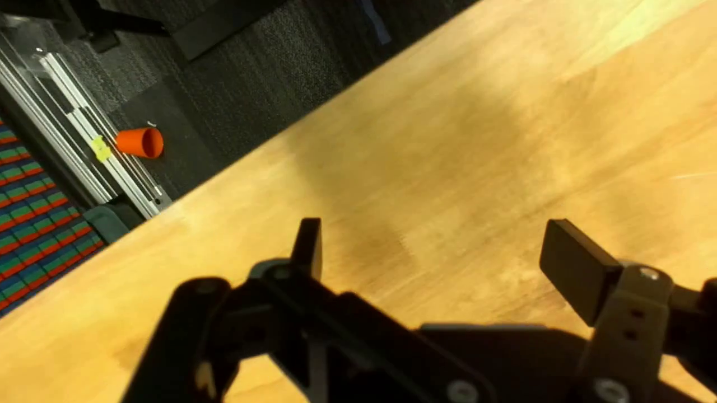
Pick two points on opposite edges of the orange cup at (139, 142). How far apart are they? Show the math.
Actual span ≈ 7.8 cm
Endpoints: (139, 128), (139, 157)
Span in pixels = 157 - 128 = 29 px
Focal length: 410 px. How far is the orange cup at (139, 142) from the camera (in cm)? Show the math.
Distance = focal length * actual span / span in pixels = 410 * 7.8 / 29 = 110.3 cm
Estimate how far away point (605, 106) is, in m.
0.266
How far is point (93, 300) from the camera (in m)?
0.334
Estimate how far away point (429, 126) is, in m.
0.277
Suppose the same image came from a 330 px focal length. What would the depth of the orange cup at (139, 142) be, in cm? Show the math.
Distance = focal length * actual span / span in pixels = 330 * 7.8 / 29 = 88.8 cm
